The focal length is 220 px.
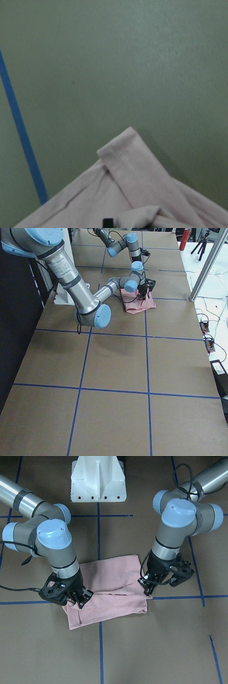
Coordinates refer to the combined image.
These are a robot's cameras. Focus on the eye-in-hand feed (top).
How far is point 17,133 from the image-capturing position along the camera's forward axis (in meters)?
0.24

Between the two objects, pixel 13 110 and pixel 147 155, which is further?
pixel 13 110

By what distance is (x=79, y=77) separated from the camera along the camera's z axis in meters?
0.24

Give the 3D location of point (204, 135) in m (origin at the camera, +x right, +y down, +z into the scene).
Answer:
(0.078, 0.019, 0.193)

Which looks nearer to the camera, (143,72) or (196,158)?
(196,158)

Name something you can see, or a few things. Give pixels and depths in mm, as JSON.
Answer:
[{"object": "stitched hem", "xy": [136, 166], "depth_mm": 192}]

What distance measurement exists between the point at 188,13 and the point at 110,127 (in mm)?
138

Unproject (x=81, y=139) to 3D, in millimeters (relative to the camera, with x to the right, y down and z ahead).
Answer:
(-32, 26, 217)

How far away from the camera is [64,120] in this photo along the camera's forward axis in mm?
228

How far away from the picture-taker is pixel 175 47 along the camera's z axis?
21.9 centimetres

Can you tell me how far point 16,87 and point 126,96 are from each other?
132 millimetres

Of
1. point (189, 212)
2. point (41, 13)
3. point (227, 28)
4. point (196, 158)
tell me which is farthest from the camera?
point (41, 13)

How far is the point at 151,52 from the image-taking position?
0.734ft

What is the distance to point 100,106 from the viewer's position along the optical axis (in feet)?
0.73

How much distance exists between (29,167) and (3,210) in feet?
0.17

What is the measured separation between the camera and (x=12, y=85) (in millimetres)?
254

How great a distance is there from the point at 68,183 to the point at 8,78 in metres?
0.15

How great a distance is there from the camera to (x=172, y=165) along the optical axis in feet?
0.63
